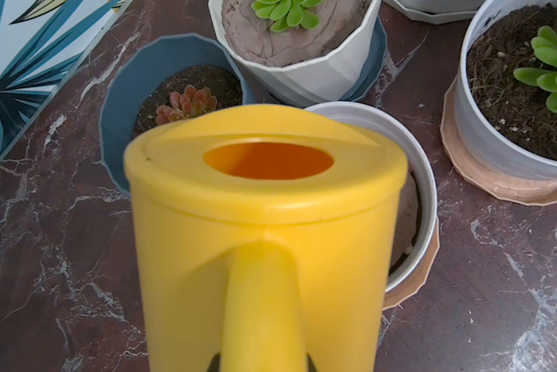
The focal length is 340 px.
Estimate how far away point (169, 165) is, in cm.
9.8
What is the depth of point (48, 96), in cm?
51.8
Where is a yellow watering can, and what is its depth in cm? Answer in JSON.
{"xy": [265, 189], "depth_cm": 8.3}
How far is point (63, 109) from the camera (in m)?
0.486
